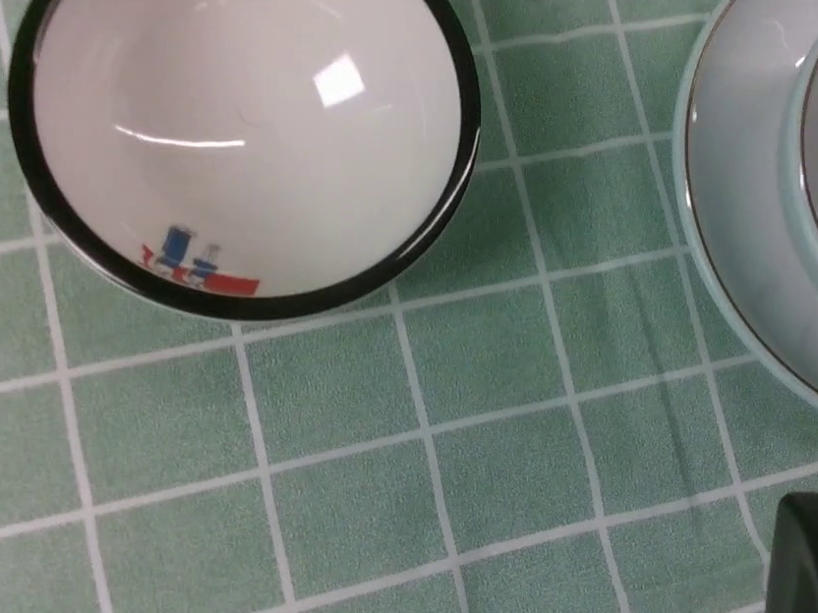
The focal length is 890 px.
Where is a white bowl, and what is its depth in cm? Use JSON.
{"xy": [243, 118], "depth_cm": 25.4}
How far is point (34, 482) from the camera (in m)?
0.25
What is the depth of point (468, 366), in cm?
27.8
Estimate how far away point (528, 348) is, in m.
0.28
